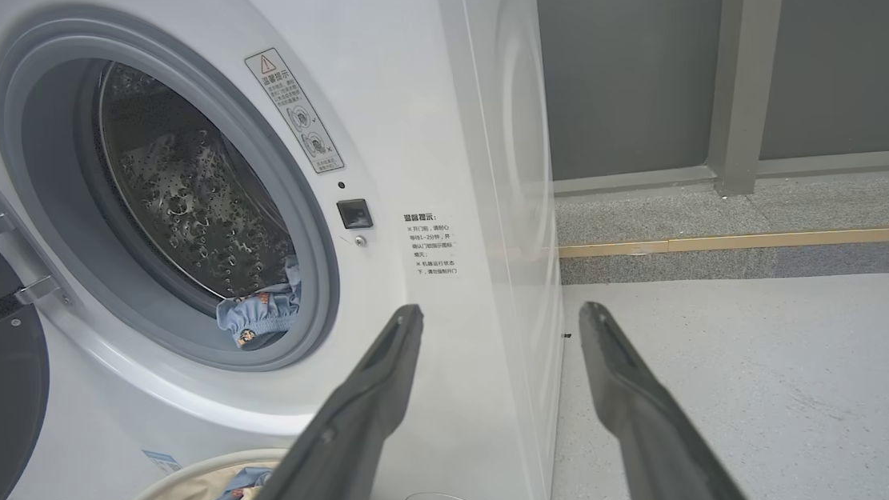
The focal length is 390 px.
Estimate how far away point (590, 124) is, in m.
1.147
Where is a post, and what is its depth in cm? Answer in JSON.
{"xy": [739, 84], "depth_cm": 95.0}
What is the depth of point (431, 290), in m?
0.295
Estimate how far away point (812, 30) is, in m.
0.921
